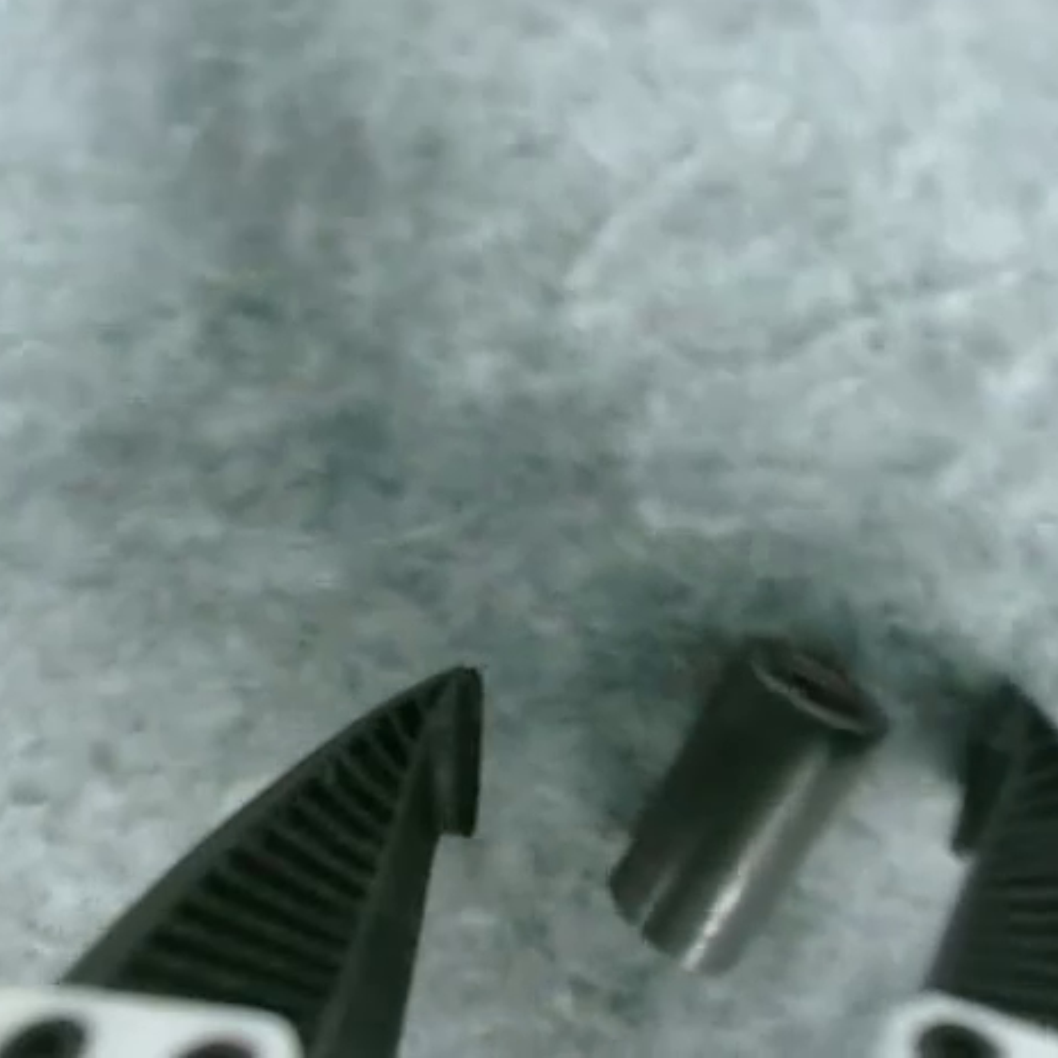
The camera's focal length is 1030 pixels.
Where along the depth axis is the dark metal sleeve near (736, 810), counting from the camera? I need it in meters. The dark metal sleeve near (736, 810) sits about 0.111 m away.
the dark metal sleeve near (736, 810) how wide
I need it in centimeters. roughly 1.7 cm
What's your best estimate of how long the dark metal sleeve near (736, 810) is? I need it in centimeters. Probably 3.8 cm.
